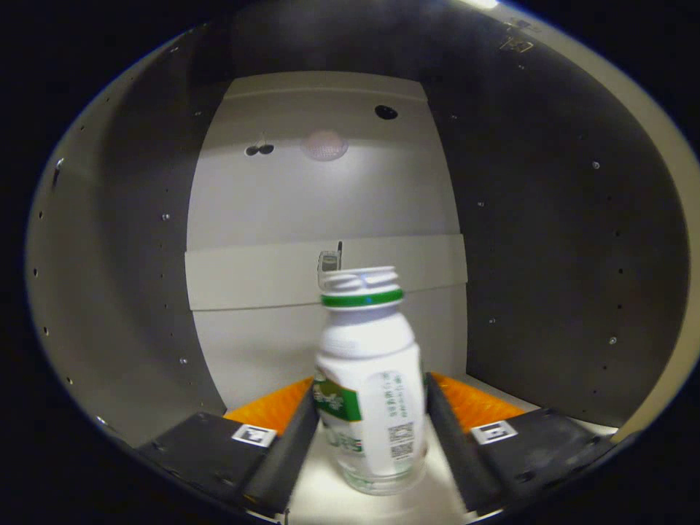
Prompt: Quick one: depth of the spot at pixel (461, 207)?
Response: The distance between the lens and the spot at pixel (461, 207) is 29.3cm.

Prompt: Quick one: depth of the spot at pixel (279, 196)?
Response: The distance between the lens and the spot at pixel (279, 196) is 26.2cm.

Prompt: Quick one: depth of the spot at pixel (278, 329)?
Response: The distance between the lens and the spot at pixel (278, 329) is 25.2cm.

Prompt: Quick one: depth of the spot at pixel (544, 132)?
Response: The distance between the lens and the spot at pixel (544, 132) is 12.6cm.

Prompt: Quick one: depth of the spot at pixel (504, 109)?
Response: The distance between the lens and the spot at pixel (504, 109) is 16.2cm.

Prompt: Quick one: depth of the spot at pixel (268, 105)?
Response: The distance between the lens and the spot at pixel (268, 105) is 26.2cm.

